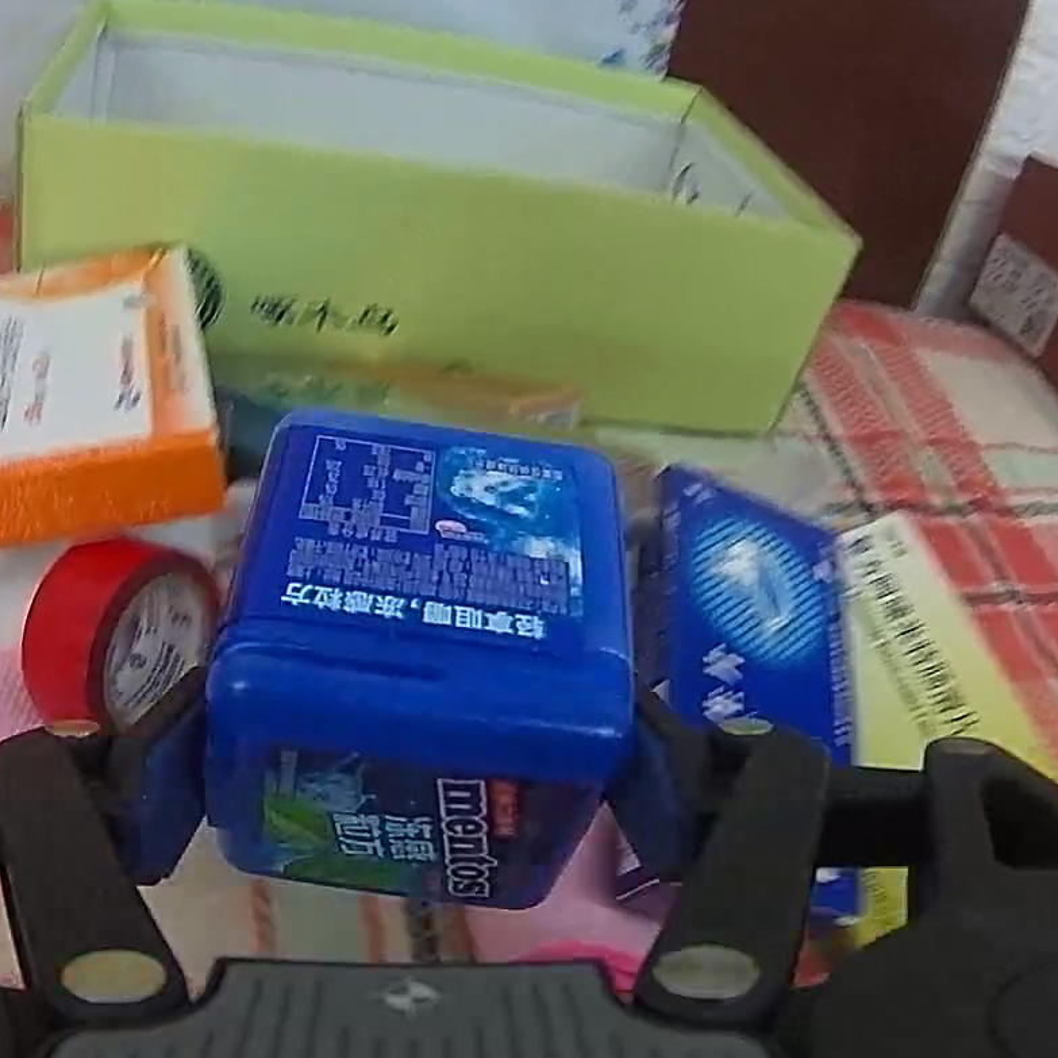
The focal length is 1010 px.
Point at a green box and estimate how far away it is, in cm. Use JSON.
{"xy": [388, 192], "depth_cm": 28.9}
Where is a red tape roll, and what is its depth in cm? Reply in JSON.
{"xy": [124, 612], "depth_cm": 18.8}
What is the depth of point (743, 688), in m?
0.21
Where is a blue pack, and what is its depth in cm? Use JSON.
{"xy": [418, 685], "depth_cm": 11.2}
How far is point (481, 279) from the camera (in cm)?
31.2
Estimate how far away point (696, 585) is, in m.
0.22
